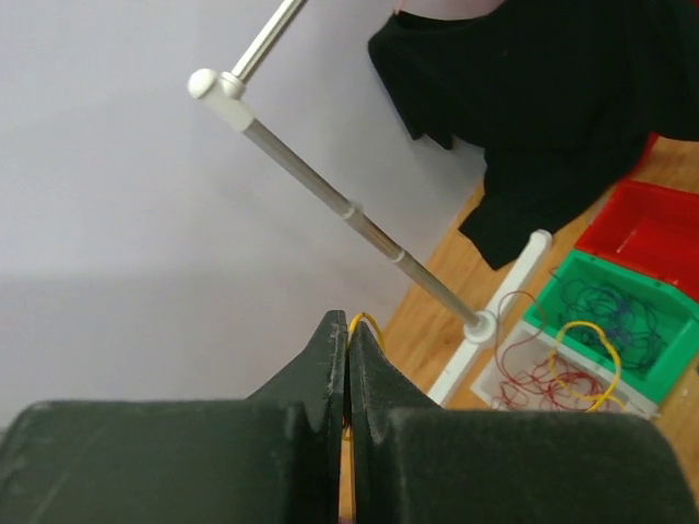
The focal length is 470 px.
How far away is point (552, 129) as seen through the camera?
27.21 inches

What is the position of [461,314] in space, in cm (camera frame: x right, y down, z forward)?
(16.8, 8.0, 70.8)

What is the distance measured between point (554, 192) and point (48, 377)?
2.644 feet

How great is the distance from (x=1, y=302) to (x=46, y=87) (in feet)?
0.910

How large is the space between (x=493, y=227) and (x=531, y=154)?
0.143 metres

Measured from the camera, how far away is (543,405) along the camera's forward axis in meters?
0.637

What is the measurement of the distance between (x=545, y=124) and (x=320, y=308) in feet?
1.547

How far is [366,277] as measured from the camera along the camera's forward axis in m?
0.883

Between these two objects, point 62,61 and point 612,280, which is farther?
point 612,280

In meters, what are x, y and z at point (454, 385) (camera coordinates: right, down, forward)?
(0.167, 0.196, 0.744)

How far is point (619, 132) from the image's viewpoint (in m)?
0.626

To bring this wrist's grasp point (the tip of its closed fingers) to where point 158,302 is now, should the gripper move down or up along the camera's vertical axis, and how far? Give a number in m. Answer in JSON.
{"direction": "down", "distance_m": 0.041}

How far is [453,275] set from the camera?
877 millimetres

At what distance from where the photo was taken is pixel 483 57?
60.8cm

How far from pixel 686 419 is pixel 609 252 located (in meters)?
0.240

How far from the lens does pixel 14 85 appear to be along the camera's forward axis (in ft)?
1.780

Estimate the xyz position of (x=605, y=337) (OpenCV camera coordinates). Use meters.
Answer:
(0.337, 0.100, 0.615)

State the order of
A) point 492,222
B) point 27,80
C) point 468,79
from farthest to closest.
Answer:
point 492,222, point 468,79, point 27,80

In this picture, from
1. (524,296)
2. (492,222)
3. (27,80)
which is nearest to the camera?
(27,80)

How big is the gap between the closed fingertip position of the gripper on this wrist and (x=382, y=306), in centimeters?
77.8

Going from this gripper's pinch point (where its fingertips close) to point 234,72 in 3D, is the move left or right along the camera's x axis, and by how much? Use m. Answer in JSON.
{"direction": "left", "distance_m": 0.104}

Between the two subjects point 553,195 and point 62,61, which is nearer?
point 62,61

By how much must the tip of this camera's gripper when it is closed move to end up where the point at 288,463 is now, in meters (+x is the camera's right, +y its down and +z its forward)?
(-0.004, -0.005, -0.115)

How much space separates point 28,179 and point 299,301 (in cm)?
43.1

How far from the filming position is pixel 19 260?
0.597 meters

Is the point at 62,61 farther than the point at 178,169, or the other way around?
the point at 178,169

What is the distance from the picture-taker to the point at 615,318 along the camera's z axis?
62.9cm
